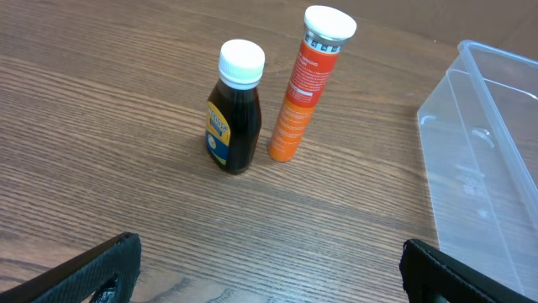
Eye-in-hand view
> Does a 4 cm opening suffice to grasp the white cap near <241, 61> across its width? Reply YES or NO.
YES
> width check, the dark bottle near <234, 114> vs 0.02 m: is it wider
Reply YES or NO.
YES
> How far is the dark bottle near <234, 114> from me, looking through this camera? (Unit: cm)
20
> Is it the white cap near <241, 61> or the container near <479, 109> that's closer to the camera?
white cap
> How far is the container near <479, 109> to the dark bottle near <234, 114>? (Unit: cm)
22
